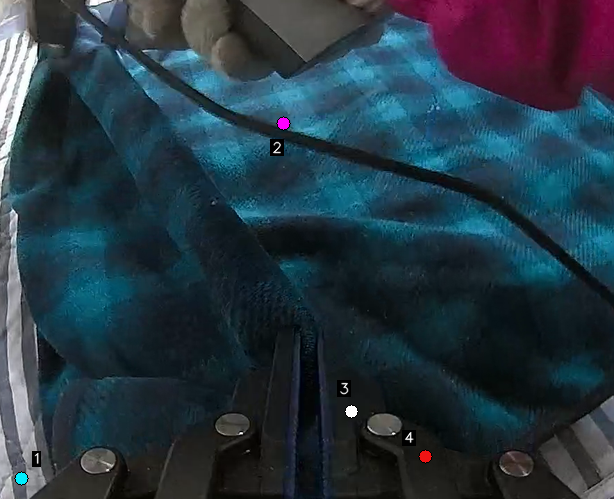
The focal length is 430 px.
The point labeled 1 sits sixteen centimetres from the camera.
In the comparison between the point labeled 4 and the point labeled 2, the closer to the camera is the point labeled 4.
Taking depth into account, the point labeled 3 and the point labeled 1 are nineteen centimetres apart.
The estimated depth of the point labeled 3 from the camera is eight centimetres.
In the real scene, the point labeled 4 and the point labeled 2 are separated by twenty-six centimetres, point to point.
